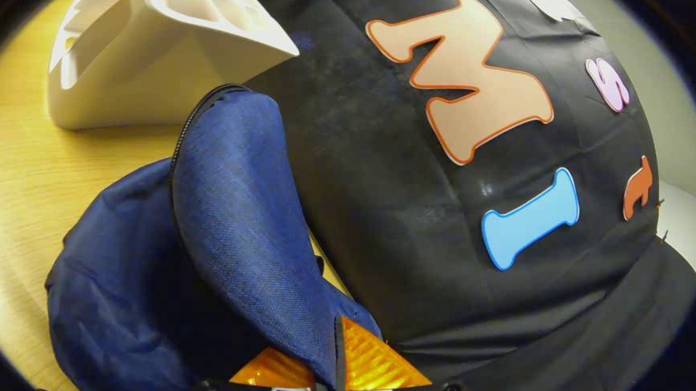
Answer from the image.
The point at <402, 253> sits 0.535 metres from the camera.
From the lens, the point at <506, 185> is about 0.480 metres away.
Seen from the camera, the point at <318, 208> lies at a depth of 0.548 metres.
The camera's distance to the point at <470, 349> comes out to 0.549 metres.
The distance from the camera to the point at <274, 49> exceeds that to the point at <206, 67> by 0.034 metres.
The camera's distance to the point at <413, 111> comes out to 0.481 metres.
